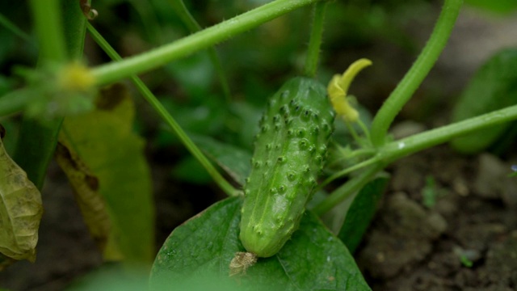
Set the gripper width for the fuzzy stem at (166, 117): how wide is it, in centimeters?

I'd say 0.4 cm.

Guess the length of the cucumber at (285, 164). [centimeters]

Approximately 8.5 cm.

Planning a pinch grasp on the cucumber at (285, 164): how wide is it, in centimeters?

My estimate is 3.1 cm.

